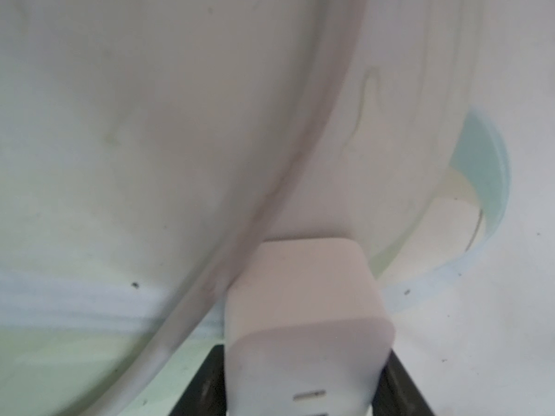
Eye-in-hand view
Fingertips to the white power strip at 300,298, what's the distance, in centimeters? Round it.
about 3 centimeters
